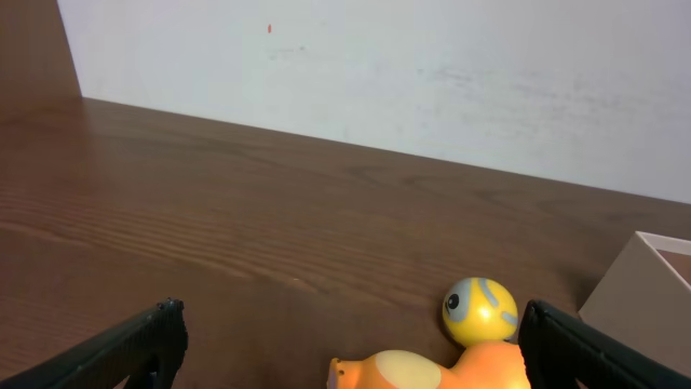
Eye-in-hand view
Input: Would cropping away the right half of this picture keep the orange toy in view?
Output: no
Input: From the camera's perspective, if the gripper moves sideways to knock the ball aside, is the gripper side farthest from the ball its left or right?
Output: left
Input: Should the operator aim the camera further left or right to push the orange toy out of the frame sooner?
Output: left
